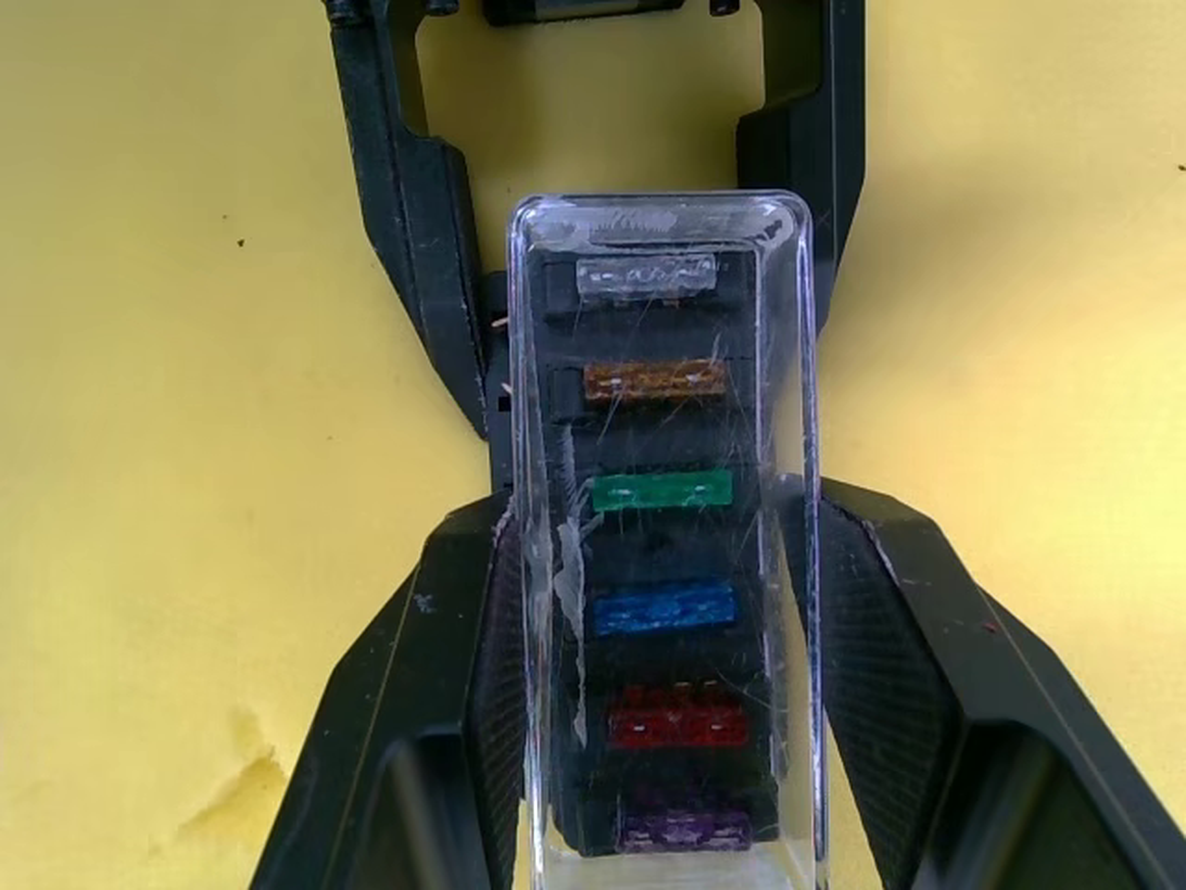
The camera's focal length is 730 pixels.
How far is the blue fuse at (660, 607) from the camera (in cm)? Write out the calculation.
True size ≈ 1.8 cm
Endpoints: (594, 614), (734, 600)
Size in pixels = √((734 - 594)² + (614 - 600)²) = 141 px
Depth = focal length · true size / size in pixels = 730 · 1.8 / 141 = 9.3 cm
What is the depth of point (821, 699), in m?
0.091
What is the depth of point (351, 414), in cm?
12.0
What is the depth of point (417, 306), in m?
0.108
